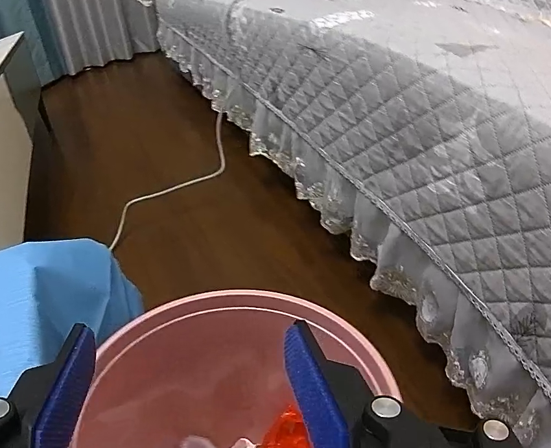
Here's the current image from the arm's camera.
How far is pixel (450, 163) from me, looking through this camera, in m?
0.401 m
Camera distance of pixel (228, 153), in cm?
106.5 cm
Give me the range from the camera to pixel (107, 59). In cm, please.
189.2 cm
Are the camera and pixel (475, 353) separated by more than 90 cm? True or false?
false
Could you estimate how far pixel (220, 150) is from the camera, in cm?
108.0 cm
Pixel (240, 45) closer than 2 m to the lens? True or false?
true
